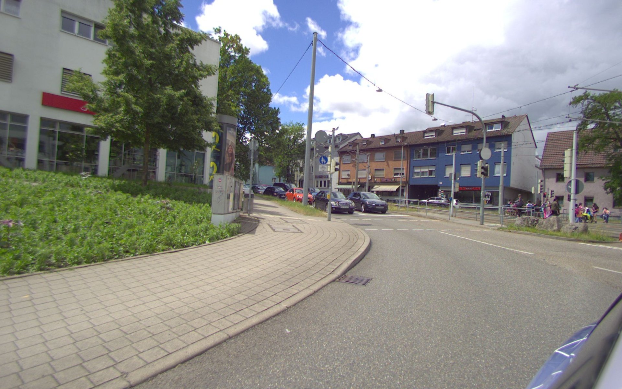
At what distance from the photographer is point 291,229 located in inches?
394

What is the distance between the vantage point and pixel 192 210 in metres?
9.87

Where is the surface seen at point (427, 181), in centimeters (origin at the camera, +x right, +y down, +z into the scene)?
(1852, -133, 4956)

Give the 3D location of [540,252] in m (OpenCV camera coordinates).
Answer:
(6.25, 1.58, 8.59)

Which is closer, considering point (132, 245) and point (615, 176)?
point (132, 245)

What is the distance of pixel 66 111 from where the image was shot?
809 inches

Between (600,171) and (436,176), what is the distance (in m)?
18.3

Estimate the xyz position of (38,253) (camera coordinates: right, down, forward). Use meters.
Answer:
(-4.11, 0.92, 4.93)

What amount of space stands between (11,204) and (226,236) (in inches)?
196

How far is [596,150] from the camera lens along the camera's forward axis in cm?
3605

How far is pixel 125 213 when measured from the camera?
28.6 ft

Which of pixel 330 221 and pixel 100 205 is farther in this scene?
pixel 330 221

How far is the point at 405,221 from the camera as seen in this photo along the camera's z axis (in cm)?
1634

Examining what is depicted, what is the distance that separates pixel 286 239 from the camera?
8.23 metres

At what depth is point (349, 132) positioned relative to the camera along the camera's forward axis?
6879cm

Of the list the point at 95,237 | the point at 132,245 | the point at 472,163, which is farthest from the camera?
the point at 472,163

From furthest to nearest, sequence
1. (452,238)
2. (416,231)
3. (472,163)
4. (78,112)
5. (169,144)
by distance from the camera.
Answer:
(472,163) > (78,112) > (169,144) > (416,231) > (452,238)

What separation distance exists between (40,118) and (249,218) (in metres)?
17.7

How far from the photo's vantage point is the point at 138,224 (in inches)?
313

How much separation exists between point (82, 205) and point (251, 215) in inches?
205

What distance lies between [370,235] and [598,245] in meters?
6.78

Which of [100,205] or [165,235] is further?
[100,205]

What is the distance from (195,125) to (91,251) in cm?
930
